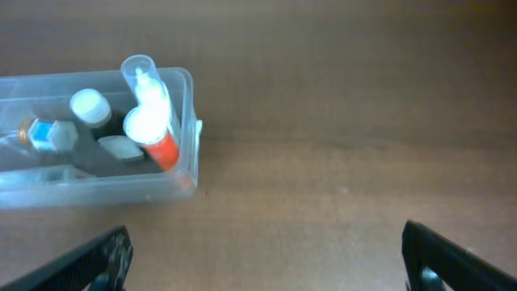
side shift to align with the white cap at (90,107) = 16.3 cm to the left.
jaw tips to the white cap at (90,107) forward along the gripper's pointing direction = 17.3 cm.
